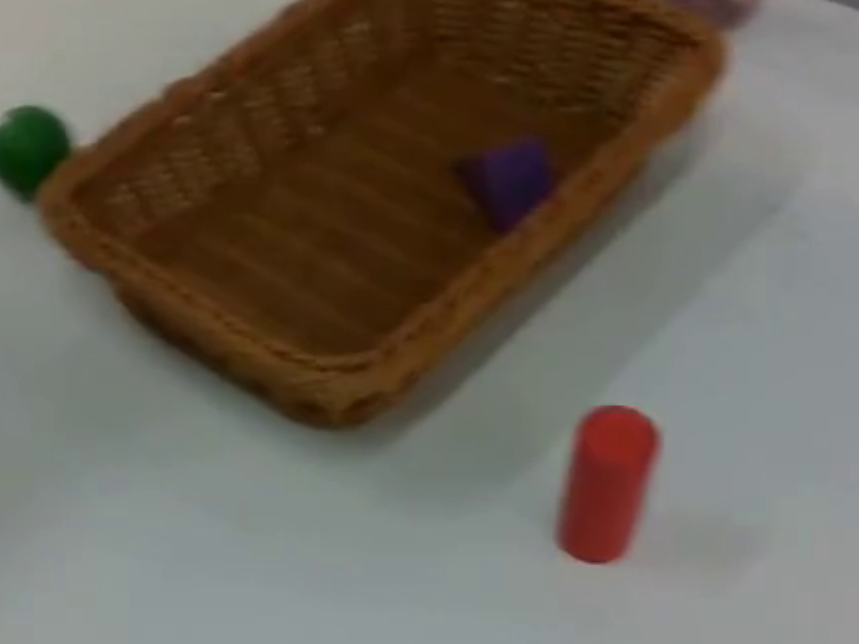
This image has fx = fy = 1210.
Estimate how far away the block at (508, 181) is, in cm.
53.9
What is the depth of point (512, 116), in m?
0.639
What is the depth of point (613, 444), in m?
0.416
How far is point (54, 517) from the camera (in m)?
0.481
